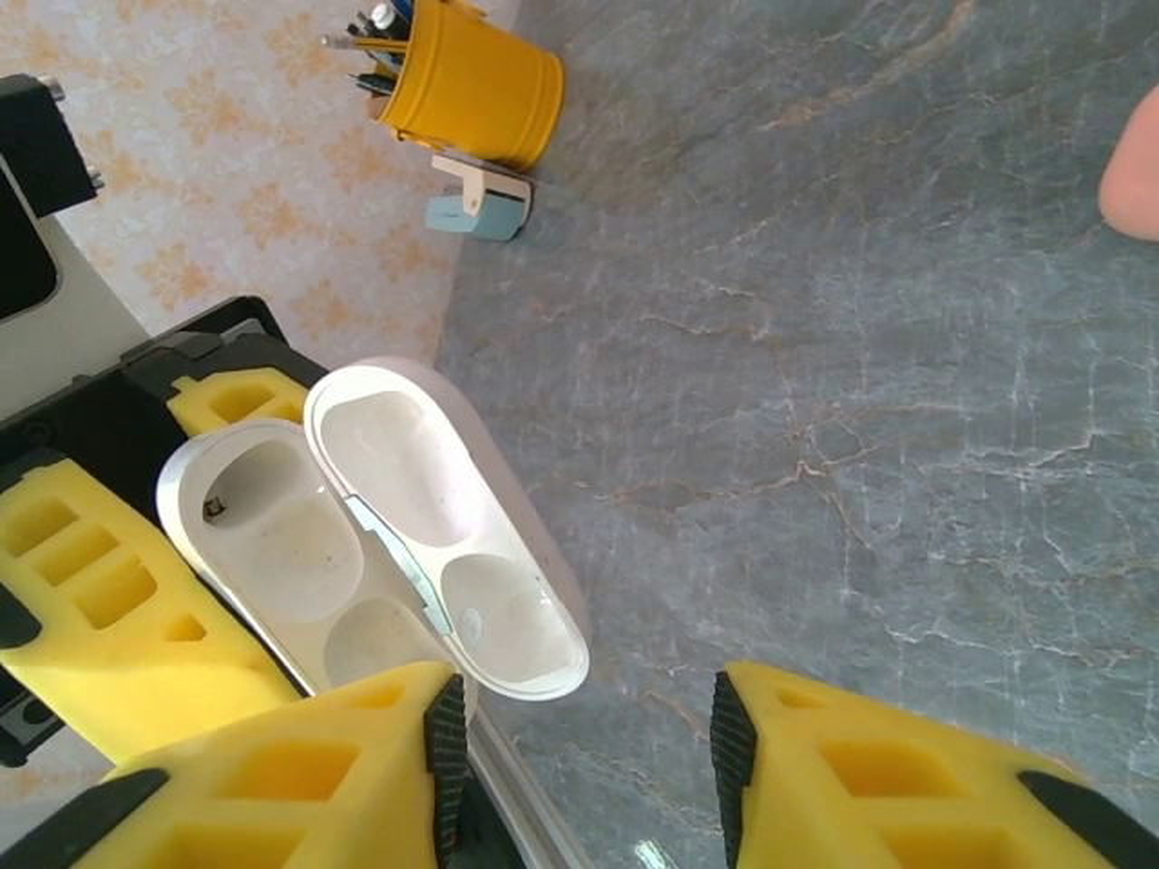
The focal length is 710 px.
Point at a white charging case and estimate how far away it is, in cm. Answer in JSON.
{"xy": [372, 534], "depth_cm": 11.6}
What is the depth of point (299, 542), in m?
0.113
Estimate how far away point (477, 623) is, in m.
0.115
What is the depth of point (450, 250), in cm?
72.3
